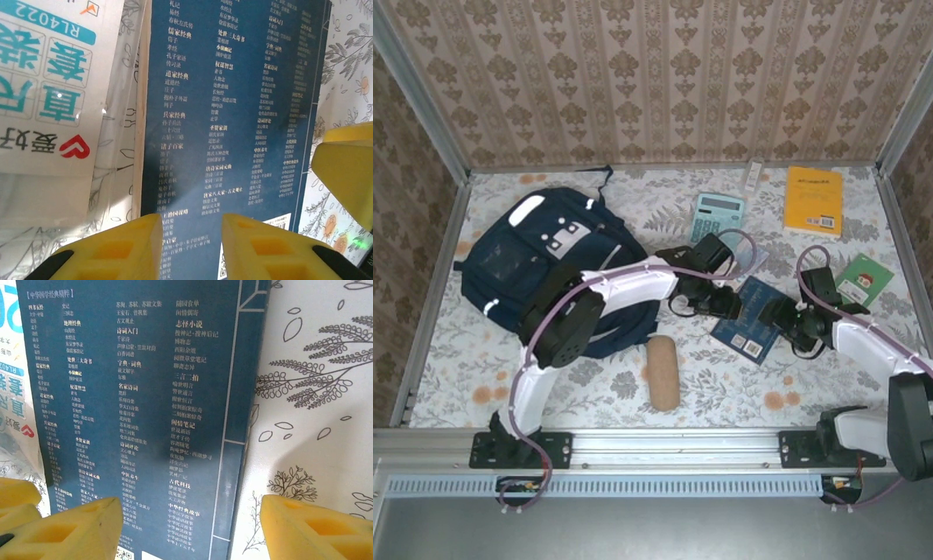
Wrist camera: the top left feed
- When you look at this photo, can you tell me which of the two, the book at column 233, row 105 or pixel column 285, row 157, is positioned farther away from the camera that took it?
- Pixel column 285, row 157.
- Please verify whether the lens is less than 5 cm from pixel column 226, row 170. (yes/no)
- No.
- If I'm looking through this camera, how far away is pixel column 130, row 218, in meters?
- Around 0.111 m.
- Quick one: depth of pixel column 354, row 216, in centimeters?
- Around 9.3 cm.
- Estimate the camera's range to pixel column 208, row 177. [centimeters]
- Around 11.4 cm.
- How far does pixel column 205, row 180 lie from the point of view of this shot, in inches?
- Around 4.5 in.
